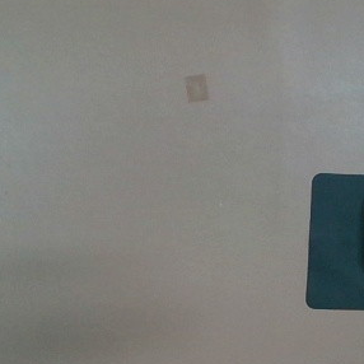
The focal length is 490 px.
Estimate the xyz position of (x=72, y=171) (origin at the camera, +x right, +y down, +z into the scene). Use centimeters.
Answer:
(-12.7, -1.2, 59.0)

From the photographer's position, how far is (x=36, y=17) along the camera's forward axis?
587 mm

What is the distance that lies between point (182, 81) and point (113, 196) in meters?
0.15

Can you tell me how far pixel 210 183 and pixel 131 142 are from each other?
10.4 centimetres

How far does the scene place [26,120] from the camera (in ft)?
1.94

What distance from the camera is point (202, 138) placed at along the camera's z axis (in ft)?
1.90

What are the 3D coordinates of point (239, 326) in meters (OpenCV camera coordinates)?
(0.070, 0.174, 0.582)

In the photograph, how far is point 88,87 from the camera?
0.59 metres

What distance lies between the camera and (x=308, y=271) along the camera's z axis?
57.5 cm

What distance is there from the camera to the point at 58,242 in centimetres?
59.4

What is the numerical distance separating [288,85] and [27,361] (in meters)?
0.45

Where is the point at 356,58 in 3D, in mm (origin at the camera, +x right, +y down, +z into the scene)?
(203, -144, 564)

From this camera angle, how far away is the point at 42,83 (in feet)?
1.93

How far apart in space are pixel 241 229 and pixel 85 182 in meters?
0.19

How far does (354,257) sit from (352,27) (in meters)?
0.27

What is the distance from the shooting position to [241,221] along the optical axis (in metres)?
0.58

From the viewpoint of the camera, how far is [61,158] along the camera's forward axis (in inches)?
23.25

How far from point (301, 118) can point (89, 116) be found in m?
0.24
